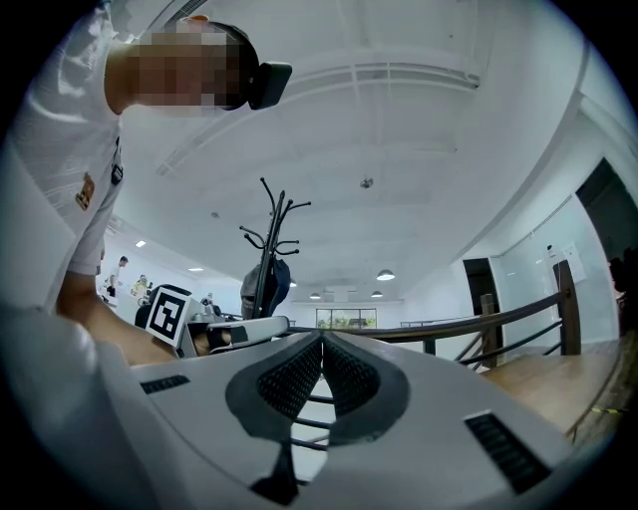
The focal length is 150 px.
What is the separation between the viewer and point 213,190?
9.732ft

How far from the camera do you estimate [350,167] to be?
2799 millimetres

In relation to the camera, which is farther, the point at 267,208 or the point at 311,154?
the point at 267,208

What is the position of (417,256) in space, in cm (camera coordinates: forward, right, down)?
(468.6, 330.0, -7.3)

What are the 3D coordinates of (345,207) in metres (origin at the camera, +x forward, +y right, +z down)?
(3.780, 0.625, -1.329)

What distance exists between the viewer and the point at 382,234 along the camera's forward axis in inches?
181.40

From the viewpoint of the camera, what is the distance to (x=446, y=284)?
347.3 cm

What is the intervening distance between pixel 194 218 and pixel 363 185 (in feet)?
15.09

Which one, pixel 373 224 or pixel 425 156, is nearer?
pixel 425 156

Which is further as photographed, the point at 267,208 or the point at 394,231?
the point at 394,231

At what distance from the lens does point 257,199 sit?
3.41 m

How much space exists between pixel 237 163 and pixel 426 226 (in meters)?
5.00

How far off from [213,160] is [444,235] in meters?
5.34

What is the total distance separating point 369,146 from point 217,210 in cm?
394.1

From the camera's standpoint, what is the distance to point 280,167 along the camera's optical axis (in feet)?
9.15

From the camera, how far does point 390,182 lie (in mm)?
3040

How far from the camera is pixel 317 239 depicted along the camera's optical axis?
4909 millimetres

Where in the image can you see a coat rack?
(275, 235)
